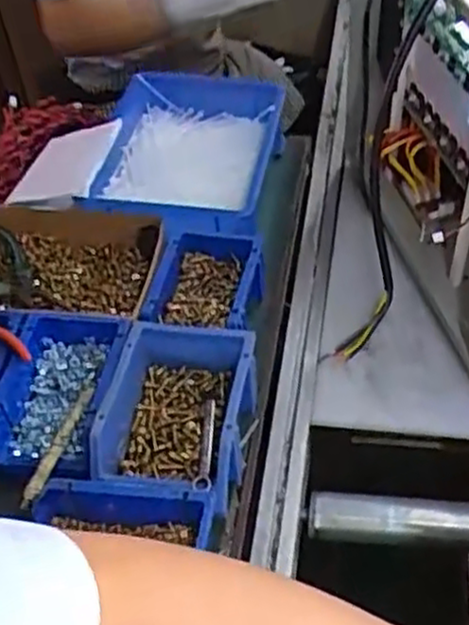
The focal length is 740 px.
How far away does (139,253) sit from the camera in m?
0.879

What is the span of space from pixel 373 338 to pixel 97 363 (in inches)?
11.67

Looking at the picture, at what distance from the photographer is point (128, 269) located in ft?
2.901

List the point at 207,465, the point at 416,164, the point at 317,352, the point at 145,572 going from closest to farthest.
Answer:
1. the point at 145,572
2. the point at 207,465
3. the point at 317,352
4. the point at 416,164

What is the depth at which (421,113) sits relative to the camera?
2.861 ft

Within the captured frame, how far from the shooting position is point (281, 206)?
3.187 ft

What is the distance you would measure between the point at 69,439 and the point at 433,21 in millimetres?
550

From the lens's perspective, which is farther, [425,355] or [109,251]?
[109,251]

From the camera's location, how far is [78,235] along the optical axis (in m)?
0.915

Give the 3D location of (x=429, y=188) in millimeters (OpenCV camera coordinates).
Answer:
(245, -154, 936)

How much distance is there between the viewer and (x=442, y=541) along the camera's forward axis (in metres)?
0.704

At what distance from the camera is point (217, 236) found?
0.841 meters

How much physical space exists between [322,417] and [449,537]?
0.182 m

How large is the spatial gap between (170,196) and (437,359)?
1.298ft

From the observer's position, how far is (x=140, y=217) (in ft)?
2.900

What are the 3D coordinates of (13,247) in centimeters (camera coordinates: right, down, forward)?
(-24.5, -6.9, 90.2)

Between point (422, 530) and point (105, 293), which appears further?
point (105, 293)

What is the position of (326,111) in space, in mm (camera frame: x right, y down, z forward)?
(137, -289, 1120)

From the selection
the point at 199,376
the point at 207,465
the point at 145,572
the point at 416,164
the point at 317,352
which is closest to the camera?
the point at 145,572

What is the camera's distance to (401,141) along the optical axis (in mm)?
915

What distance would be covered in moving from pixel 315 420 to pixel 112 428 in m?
0.214

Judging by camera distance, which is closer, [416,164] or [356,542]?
[356,542]

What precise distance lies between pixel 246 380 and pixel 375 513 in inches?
7.30
